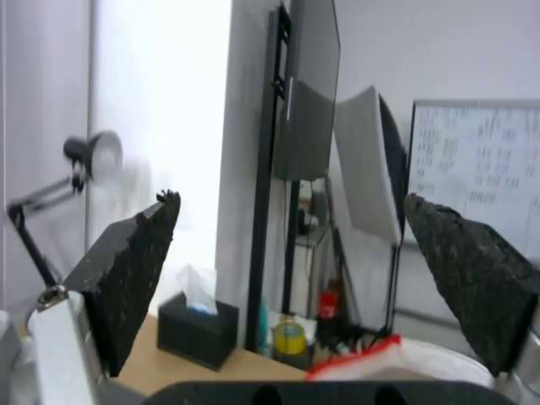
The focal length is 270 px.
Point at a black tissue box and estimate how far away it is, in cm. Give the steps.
Location: (199, 336)
Opposite edges: (158, 313), (236, 343)
Size in pixels = √((236 − 158)² + (343 − 313)²) = 84 px
Physical size ≈ 23.1 cm
Depth = focal length × physical size ÷ size in pixels = 270 × 23.1 ÷ 84 = 74.2 cm
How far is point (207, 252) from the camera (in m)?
0.863
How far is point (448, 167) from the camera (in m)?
2.420
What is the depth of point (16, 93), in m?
0.965
